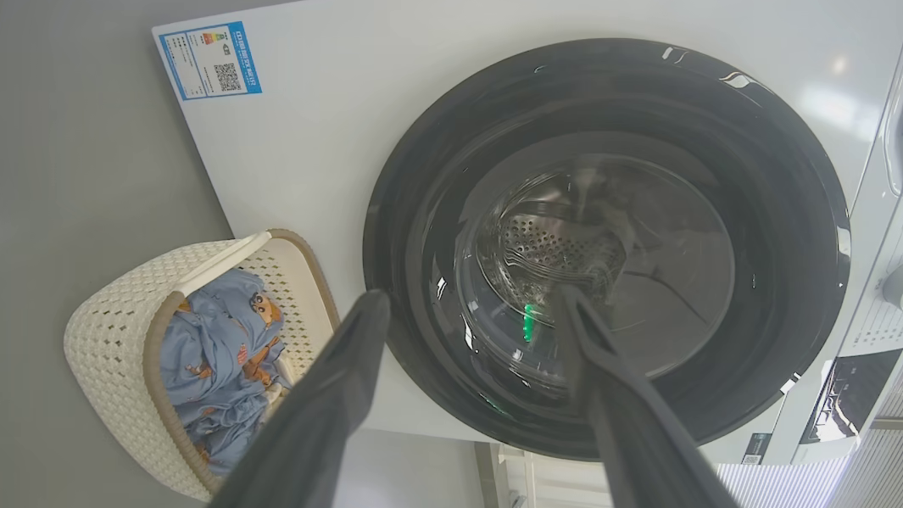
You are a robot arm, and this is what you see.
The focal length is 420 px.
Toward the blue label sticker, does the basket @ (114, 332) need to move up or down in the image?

up

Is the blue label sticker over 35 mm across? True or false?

true

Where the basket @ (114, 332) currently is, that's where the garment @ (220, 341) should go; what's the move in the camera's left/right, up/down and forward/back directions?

21 mm to the left, 34 mm up and 100 mm back

